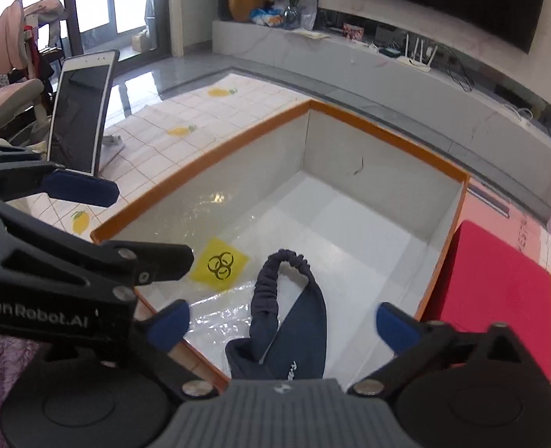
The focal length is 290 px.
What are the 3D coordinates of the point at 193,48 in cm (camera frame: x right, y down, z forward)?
(-69.0, -147.1, 205.8)

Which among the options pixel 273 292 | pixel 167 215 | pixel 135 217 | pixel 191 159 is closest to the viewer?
pixel 135 217

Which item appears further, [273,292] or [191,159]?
[191,159]

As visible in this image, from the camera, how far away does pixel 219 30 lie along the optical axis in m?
1.863

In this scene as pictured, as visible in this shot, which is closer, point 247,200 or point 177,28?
point 247,200

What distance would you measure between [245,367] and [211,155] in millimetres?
178

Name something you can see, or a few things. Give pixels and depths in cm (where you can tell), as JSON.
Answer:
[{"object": "orange-rimmed box", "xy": [382, 132], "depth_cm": 29.2}, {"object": "clear bag", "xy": [219, 315]}]

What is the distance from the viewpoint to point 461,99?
1163 millimetres

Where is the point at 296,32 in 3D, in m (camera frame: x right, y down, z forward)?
(0.122, -1.199, 1.534)

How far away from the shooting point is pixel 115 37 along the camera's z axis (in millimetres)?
1895

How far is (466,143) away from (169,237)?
1580 mm

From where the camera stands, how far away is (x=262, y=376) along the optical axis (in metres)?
0.210

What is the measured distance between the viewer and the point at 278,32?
5.265ft

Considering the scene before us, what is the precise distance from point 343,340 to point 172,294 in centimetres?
16.6

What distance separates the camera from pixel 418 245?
32.3 cm

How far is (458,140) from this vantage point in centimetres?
130.4

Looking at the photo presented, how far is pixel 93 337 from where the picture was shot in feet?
0.213

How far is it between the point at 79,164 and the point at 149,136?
14.2 centimetres
